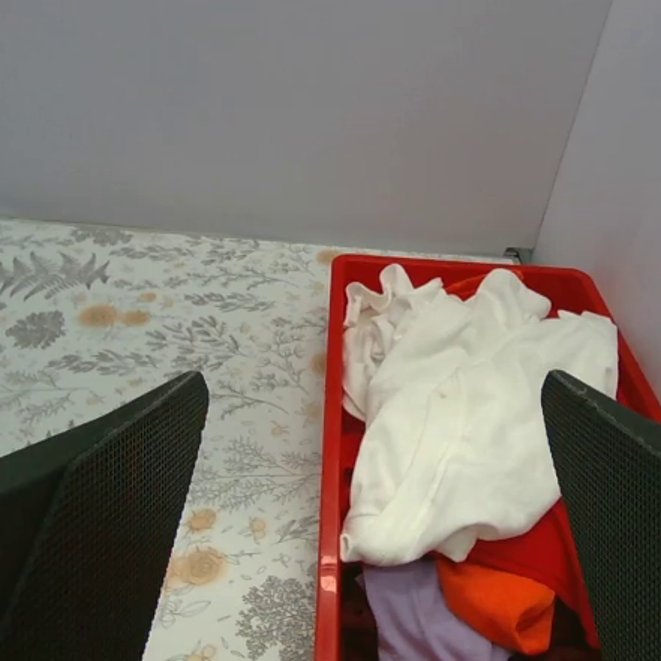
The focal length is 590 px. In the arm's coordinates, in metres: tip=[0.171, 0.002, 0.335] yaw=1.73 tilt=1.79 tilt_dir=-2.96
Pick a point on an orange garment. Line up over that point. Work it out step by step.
Orange garment: pixel (505, 607)
Spot straight below the gripper: below the image
Error right in the image ≈ 0.104 m
Error up in the image ≈ 0.067 m
Image right, in the arm's axes = (cos(yaw), sin(yaw)) = (cos(1.73), sin(1.73)) = (-0.159, 0.987)
Image up, in the arm's axes = (-sin(yaw), cos(yaw)) = (-0.987, -0.159)
Move = error right × image right + error up × image up = 0.104 × (-0.159, 0.987) + 0.067 × (-0.987, -0.159) = (-0.083, 0.092) m
Goal = tip + move = (0.171, 0.002) + (-0.083, 0.092) = (0.088, 0.094) m
Distance to move = √((-0.083)² + 0.092²) = 0.124 m
Lined up before the move (within 0.02 m)? 0.124 ≥ 0.02, so no
